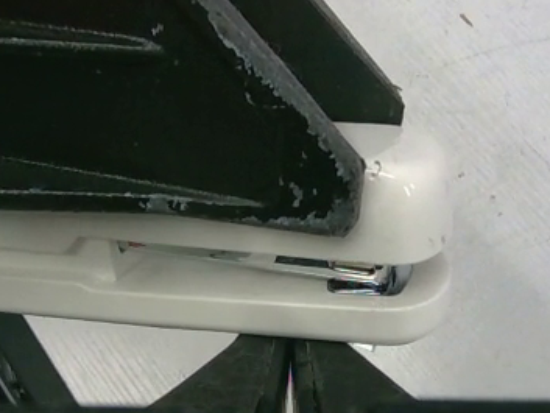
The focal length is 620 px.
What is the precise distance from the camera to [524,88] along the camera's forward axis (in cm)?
39.4

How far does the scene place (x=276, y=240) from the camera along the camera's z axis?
0.101 meters

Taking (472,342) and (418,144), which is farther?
(472,342)

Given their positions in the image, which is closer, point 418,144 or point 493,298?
point 418,144

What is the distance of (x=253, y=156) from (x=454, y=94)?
33.7 centimetres

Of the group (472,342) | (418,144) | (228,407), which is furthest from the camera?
(472,342)

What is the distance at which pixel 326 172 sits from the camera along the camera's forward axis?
0.289 feet

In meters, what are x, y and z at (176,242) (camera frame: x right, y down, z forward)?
(-0.017, 0.006, 0.106)

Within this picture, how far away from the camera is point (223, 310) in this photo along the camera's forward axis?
0.112 meters

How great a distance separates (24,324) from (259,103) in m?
0.338

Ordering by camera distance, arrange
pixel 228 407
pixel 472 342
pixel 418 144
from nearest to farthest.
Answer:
pixel 228 407, pixel 418 144, pixel 472 342

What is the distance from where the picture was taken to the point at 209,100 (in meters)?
0.088

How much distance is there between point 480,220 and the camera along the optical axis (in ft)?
1.210

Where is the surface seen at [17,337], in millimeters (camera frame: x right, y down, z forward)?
(-155, 80, 374)

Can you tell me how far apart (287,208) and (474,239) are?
0.300m

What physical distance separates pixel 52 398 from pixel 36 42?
1.053ft

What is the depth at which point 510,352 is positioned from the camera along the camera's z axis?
1.125ft

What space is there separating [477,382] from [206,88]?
30.4cm

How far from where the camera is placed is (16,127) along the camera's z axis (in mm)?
96

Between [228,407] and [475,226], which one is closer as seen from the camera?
[228,407]

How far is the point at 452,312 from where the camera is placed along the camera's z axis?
0.353m

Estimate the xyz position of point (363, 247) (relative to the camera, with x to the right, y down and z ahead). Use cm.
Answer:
(1.4, 0.6, 9.7)
